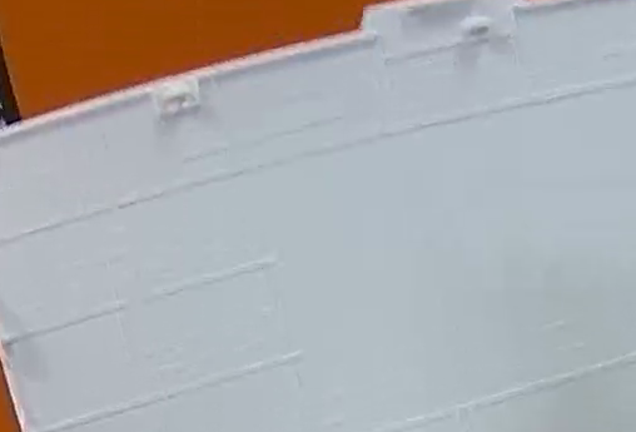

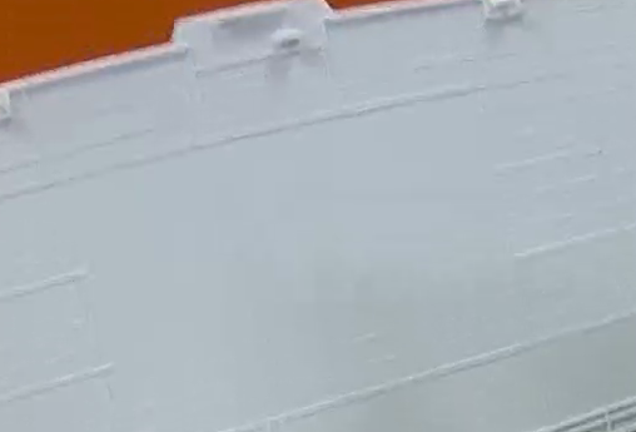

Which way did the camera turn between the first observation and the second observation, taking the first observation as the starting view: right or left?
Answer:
Right.
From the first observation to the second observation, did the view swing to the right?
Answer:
Yes.
